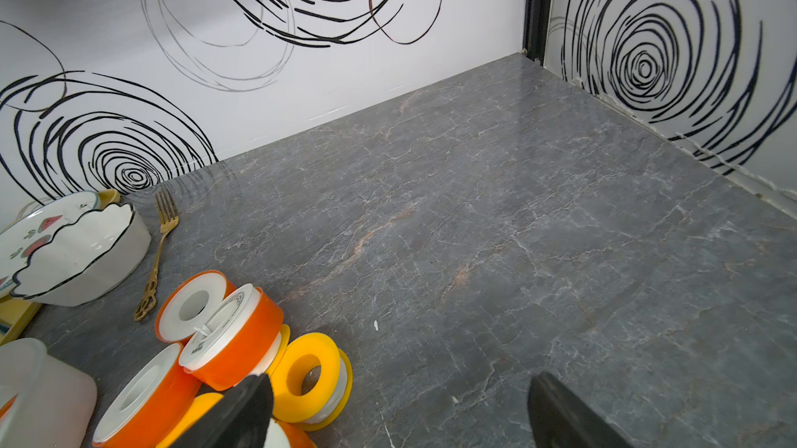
Operator: Hey, if I nudge the gripper 20 cm forward, are the fingertips going to end up past the orange spool at pixel (228,350)?
Options: No | Yes
Robot: Yes
Operator: Would the gripper's fingertips stop short of the orange-flanged sealing tape spool at pixel (152,403) on a forward move of 20 cm?
Options: No | Yes
Robot: No
Operator: To line the gripper up with the orange-flanged sealing tape spool at pixel (152,403) along the image's horizontal axis, should it move left or right?
Options: left | right
Robot: left
Operator: Looking at this image, is the orange spool at pixel (228,350) to the left of the gripper?
Options: Yes | No
Robot: Yes
